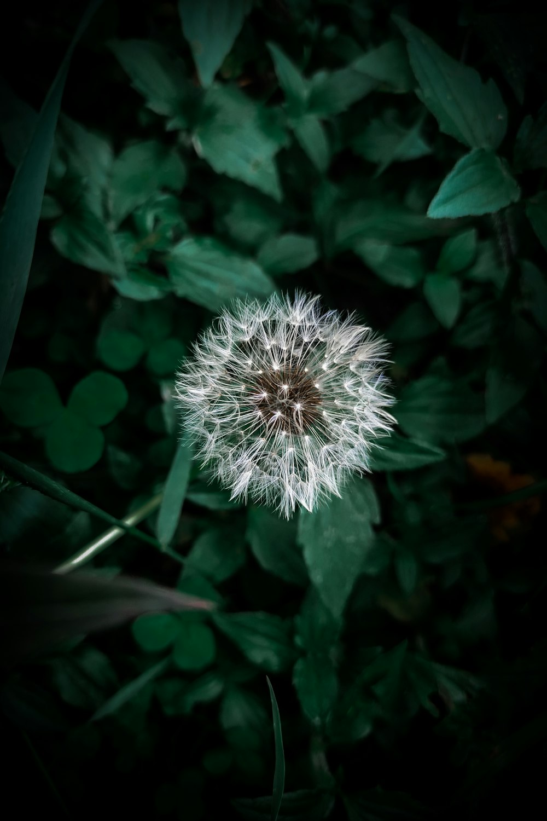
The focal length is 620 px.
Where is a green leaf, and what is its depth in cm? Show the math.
Position in the image: (338, 543)
Edge pixels: (325, 603), (354, 482)
Span in pixels = √((354 - 325)² + (603 - 482)²) = 124 px
Real span ≈ 2.9 cm
Distance = focal length × real span / span in pixels = 620 × 2.9 / 124 = 14.5 cm
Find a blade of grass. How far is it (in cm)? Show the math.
Position in the image: (175, 492)
Edge pixels: (162, 548), (187, 436)
Span in pixels = √((187 - 162)² + (548 - 436)²) = 115 px
Real span ≈ 2.7 cm
Distance = focal length × real span / span in pixels = 620 × 2.7 / 115 = 14.6 cm
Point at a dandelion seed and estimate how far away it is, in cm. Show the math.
Position in the image: (285, 402)
Edge pixels: (252, 497), (318, 298)
Span in pixels = √((318 - 252)² + (497 - 298)²) = 210 px
Real span ≈ 4.6 cm
Distance = focal length × real span / span in pixels = 620 × 4.6 / 210 = 13.6 cm
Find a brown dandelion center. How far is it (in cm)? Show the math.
Position in the image: (286, 399)
Edge pixels: (254, 380), (316, 418)
Span in pixels = √((316 - 254)² + (418 - 380)²) = 73 px
Real span ≈ 1.6 cm
Distance = focal length × real span / span in pixels = 620 × 1.6 / 73 = 13.6 cm
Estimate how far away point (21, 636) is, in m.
0.112
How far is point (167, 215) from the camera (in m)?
0.156
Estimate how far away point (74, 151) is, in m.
0.150
